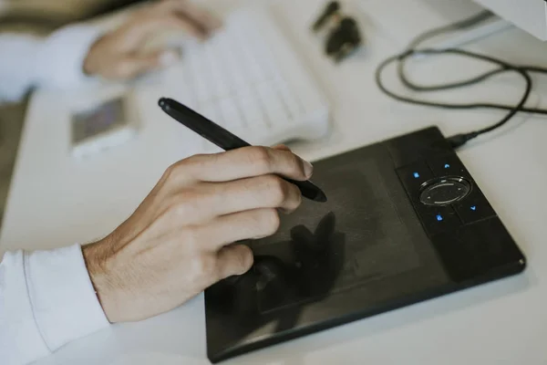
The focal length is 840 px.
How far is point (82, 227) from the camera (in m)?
0.64
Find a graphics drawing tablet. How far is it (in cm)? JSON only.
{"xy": [364, 247], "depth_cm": 51.9}
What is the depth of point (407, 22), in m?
0.70
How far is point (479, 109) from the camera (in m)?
0.60
